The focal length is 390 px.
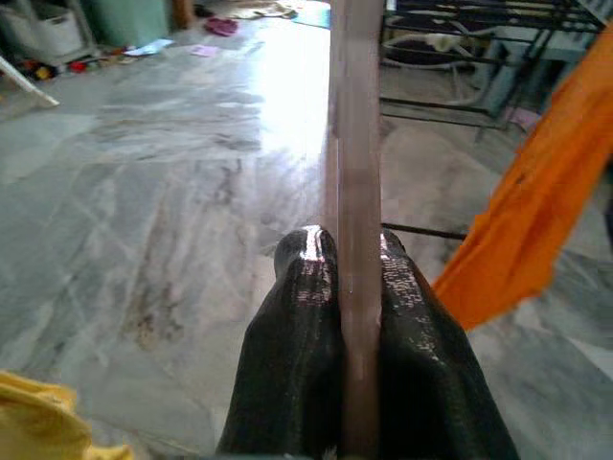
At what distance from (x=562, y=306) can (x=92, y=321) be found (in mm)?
1153

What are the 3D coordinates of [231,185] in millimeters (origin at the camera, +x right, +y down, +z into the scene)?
(-243, -133, 1268)

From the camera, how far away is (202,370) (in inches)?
33.11

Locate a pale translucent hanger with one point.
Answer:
[353, 144]

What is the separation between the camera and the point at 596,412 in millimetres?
816

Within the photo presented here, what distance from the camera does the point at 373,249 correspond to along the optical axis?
67 millimetres

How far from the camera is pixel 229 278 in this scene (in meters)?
1.009

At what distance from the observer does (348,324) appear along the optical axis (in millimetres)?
64

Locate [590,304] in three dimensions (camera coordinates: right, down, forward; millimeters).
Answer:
(726, 198, 991)

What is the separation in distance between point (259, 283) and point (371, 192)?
95.4 cm

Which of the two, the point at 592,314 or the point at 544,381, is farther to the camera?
the point at 592,314

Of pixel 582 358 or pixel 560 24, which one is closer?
pixel 582 358

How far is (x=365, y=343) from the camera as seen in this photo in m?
0.063

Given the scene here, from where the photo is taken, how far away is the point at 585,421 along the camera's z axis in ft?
2.637

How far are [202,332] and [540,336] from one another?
79.7 centimetres

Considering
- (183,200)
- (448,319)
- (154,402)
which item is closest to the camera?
(448,319)

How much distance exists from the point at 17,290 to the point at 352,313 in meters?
1.155

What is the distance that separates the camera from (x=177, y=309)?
37.01 inches
